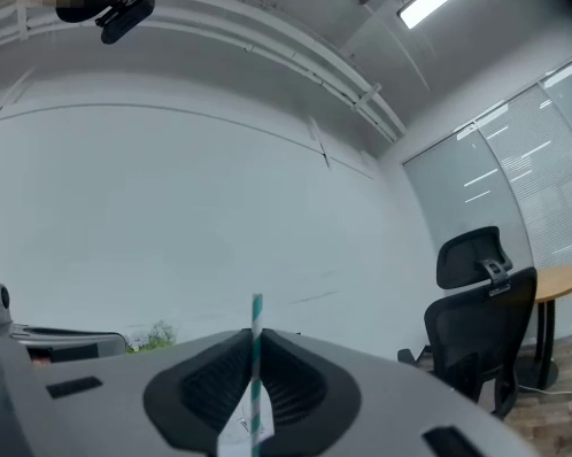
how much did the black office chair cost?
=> the photo can't show what the chair cost.
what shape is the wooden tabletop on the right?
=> the part in view has a rounded, curved edge.
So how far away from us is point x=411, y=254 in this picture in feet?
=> Roughly 6.7 feet from the viewpoint.
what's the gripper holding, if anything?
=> a striped straw
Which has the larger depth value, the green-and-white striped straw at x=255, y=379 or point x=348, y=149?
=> The more distant is point x=348, y=149.
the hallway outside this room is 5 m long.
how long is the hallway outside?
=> 5 m
